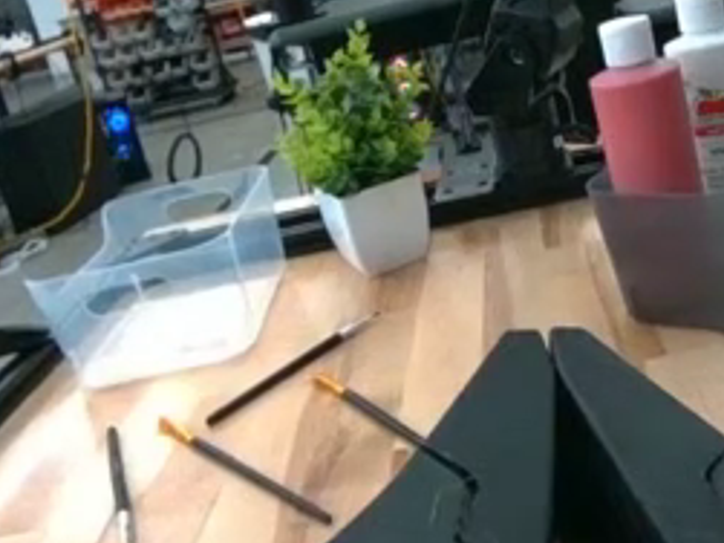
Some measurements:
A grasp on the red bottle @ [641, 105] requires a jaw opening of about 1.9 inches.
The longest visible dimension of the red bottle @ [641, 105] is 3.8 inches.
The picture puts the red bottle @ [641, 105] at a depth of 19.8 inches.
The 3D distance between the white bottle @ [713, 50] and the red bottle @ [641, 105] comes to 2.5 inches.
